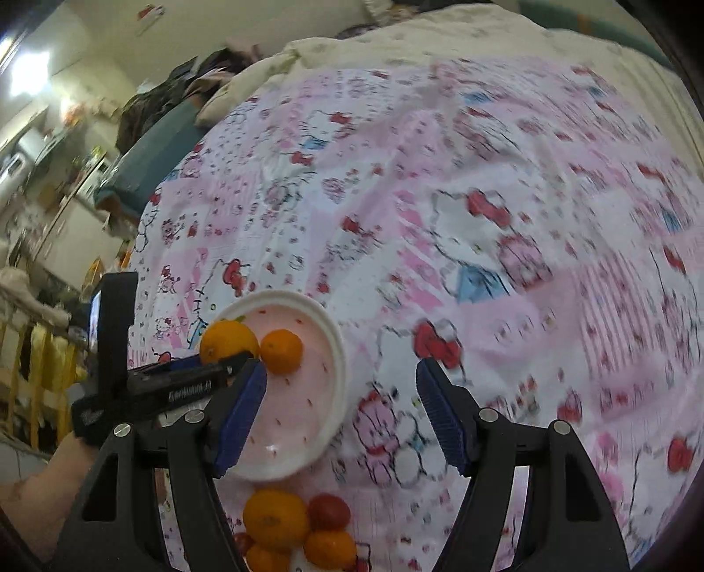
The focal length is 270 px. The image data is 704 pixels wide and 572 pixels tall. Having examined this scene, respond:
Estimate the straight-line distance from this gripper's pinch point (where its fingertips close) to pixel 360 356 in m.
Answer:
0.111

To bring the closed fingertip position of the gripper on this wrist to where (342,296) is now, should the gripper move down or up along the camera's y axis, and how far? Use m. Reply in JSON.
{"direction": "up", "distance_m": 0.033}

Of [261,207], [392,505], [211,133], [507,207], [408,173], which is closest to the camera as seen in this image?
[392,505]

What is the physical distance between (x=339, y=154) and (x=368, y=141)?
4.9 cm

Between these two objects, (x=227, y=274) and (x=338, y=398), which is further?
(x=227, y=274)

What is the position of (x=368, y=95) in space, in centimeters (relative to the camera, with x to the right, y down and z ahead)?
(5.5, -40.1, 44.4)

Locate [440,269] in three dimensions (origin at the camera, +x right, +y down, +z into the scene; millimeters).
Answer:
(92, -22, 240)

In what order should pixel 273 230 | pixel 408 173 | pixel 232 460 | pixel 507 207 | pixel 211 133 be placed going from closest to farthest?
pixel 232 460
pixel 507 207
pixel 408 173
pixel 273 230
pixel 211 133

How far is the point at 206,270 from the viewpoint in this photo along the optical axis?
1.216 ft

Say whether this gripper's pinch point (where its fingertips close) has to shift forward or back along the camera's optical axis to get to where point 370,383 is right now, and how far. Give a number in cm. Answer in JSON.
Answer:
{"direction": "forward", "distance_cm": 8.9}

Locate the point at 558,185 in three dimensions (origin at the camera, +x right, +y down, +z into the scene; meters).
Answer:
(0.226, -0.112, 0.198)

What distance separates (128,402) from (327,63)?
0.794 meters

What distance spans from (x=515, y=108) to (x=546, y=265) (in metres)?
0.293

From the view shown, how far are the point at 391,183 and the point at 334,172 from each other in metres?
0.097

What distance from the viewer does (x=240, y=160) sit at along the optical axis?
460 mm

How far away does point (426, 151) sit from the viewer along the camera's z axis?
0.318 m

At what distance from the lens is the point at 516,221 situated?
225 millimetres

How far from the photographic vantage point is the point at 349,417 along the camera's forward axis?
0.700 feet

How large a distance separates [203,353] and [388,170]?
30.0 centimetres

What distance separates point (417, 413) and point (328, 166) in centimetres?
34.3

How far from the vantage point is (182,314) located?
0.340 meters

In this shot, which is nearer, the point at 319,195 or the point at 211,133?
the point at 319,195

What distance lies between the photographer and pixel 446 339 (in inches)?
8.11

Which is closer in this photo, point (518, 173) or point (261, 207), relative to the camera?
point (518, 173)

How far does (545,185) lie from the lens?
0.716 feet

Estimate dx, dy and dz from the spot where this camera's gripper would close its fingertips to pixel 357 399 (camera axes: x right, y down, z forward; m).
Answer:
(0.013, 0.053, 0.088)

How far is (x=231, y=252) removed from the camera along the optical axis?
0.369 meters
